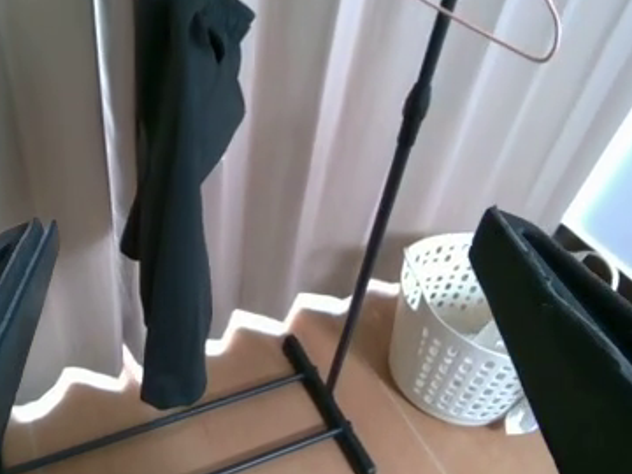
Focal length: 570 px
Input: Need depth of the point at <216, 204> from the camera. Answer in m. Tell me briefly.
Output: 1.14 m or so.
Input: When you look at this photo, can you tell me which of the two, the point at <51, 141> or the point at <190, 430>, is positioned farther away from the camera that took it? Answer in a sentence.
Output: The farther one is the point at <190, 430>.
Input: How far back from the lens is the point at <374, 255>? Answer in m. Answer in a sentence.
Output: The camera is 1.06 m from the point at <374, 255>.
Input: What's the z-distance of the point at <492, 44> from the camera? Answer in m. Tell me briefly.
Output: Close to 1.25 m.
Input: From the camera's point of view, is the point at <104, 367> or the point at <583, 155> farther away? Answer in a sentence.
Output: The point at <583, 155>, it's more distant.
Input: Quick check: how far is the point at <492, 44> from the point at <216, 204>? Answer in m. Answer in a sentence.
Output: I'd say 0.65 m.
